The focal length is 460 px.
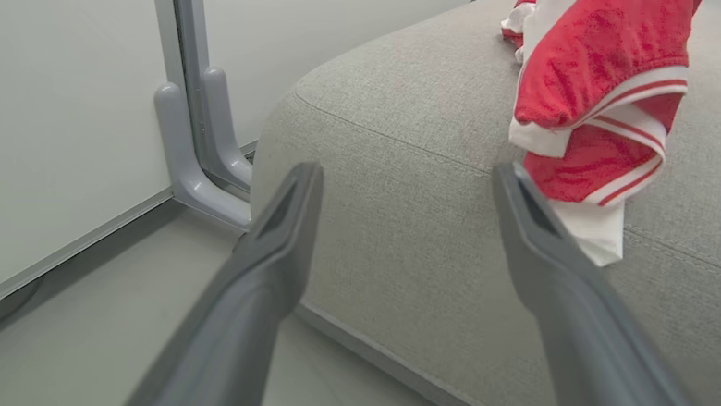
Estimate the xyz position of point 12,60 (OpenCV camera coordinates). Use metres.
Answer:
(-0.353, -0.145, 0.482)

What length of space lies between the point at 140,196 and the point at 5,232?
16.7 cm

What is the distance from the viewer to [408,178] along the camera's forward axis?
14.27 inches

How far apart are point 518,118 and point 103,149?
548 millimetres

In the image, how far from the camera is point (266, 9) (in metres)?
0.732

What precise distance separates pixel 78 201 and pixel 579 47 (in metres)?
0.612

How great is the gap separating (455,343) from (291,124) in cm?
24.5

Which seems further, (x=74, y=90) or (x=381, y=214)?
(x=74, y=90)

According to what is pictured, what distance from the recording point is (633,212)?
0.956 feet

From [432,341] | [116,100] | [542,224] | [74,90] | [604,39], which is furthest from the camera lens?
[116,100]

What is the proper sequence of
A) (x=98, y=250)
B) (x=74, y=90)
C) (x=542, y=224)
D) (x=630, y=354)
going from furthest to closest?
(x=98, y=250) → (x=74, y=90) → (x=542, y=224) → (x=630, y=354)

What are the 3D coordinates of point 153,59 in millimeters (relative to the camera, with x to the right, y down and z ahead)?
(-270, -189, 613)

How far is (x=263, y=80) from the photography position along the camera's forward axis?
803 millimetres

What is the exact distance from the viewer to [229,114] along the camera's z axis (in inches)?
29.86

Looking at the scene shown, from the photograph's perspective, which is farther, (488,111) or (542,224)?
(488,111)

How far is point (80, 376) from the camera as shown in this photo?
0.580 meters

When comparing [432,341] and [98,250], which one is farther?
[98,250]

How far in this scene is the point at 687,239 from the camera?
275 millimetres

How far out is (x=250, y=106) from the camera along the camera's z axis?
80.5 cm

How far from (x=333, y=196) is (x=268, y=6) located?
472mm

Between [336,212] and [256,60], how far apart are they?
1.512ft

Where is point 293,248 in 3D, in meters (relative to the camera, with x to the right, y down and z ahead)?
(-0.011, 0.008, 0.084)

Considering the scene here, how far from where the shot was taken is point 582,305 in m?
0.063
